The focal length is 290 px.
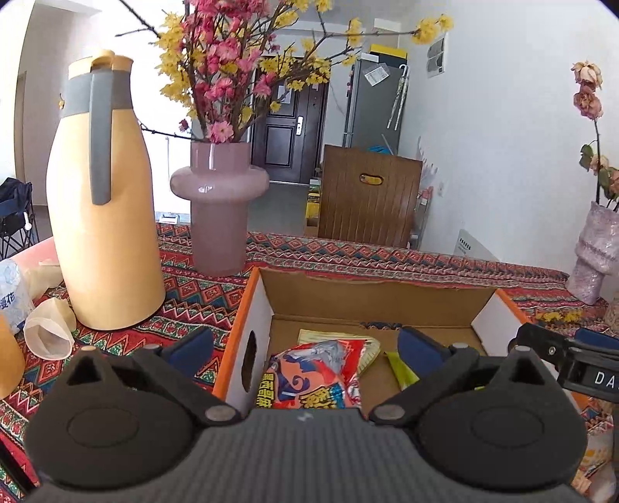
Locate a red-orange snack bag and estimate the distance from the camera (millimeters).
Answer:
[317, 375], 213 millimeters

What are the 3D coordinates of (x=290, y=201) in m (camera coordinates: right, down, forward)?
(-0.208, -0.719, 3.677)

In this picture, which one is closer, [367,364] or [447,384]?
[447,384]

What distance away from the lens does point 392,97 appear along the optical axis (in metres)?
2.550

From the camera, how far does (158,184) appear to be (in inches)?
99.45

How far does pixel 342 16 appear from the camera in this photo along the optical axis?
9.435ft

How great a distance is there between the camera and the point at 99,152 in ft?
0.605

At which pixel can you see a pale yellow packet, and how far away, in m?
(371, 348), 0.294 m

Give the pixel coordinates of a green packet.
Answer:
(402, 371)

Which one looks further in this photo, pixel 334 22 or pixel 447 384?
pixel 334 22

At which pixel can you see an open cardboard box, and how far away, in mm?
(379, 301), 345 mm

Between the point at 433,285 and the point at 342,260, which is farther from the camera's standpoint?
the point at 342,260

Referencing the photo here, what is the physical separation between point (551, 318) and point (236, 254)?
0.566m

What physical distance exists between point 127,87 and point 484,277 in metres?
0.689

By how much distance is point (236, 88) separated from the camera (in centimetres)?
28.9

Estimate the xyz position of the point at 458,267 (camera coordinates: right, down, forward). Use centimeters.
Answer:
(32.7, 2.2, 56.0)

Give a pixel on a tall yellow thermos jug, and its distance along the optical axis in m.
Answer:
(101, 216), 0.231 m

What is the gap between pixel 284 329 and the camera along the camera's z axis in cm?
33.6

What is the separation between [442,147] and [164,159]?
240.1 cm

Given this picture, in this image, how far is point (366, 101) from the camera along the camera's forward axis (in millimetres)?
2597

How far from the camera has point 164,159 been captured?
7.929 ft

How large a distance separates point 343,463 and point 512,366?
6.3 centimetres
